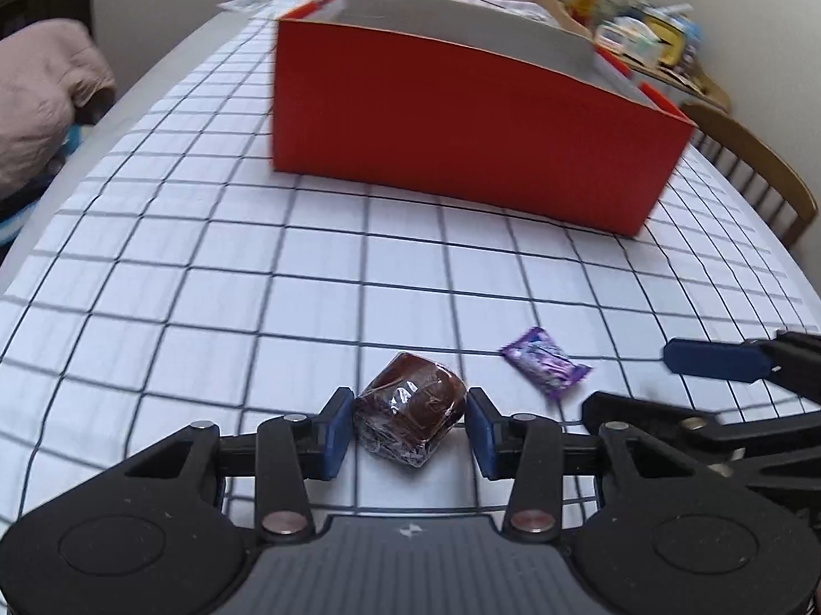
Input: Someone meant to say 'the left one' of the brown wrapped sweet at (411, 409) and the wooden chair at (753, 163), as the camera sees them, but said 'the right one' by mistake. Which did they intend, the wooden chair at (753, 163) or the brown wrapped sweet at (411, 409)?
Output: The brown wrapped sweet
Input: Advising a photographer using on-camera flash on two matching objects: which risks being underexposed, the brown wrapped sweet at (411, 409) or the wooden chair at (753, 163)?
Output: The wooden chair
Input: If the image's left-right axis were reversed, which side of the brown wrapped sweet at (411, 409) would the wooden chair at (753, 163) be on: left or right?
Output: Left
